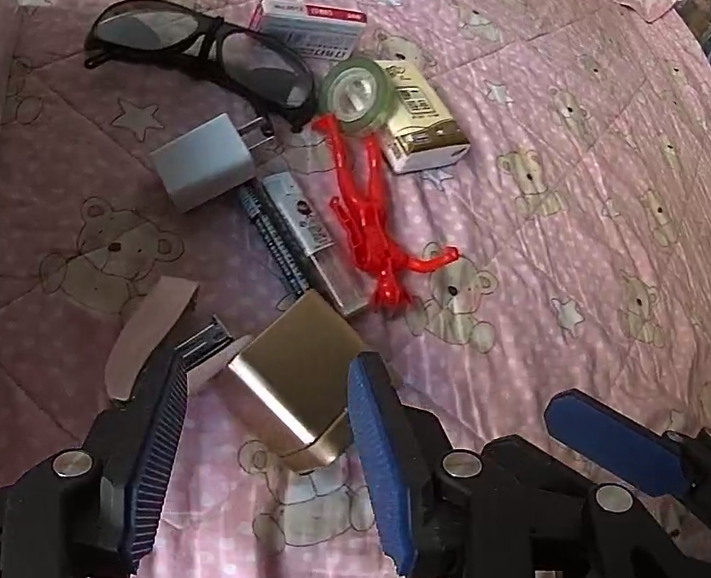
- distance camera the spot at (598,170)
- Estimated at 0.406 m.
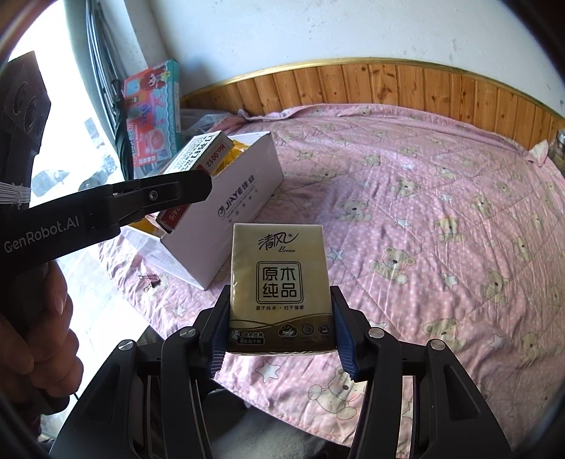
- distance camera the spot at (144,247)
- Estimated at 0.335 m.
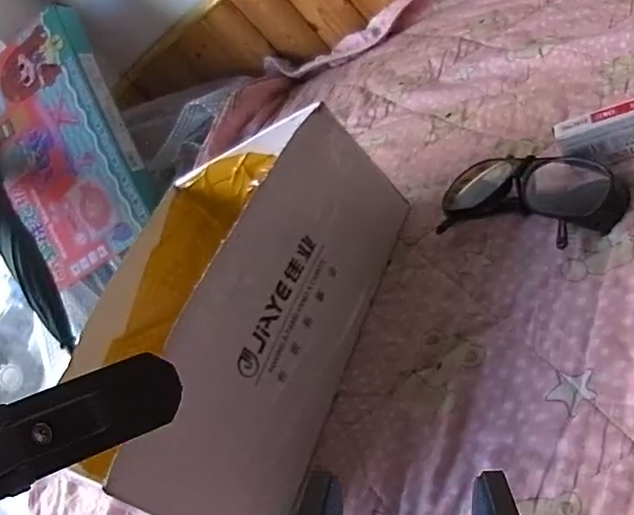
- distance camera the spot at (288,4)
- Estimated at 0.849 m.
